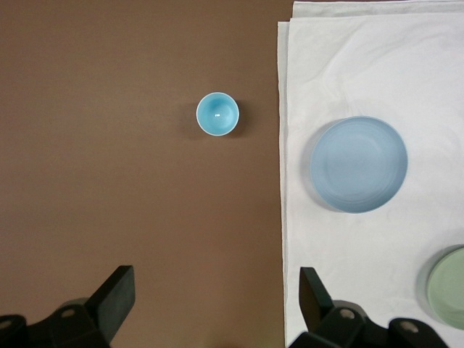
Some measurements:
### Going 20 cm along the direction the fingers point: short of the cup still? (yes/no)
Yes.

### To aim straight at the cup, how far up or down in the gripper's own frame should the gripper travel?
15.2 cm up.

